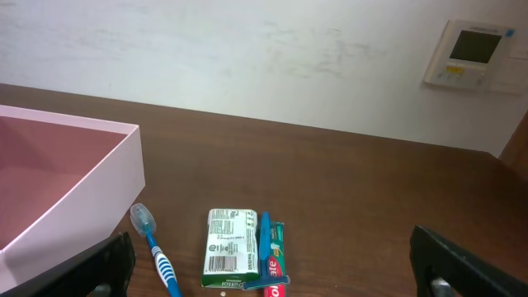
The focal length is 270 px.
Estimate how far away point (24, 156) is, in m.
0.36
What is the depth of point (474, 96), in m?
0.58
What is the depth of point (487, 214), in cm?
42.0
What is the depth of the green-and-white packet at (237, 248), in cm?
26.5
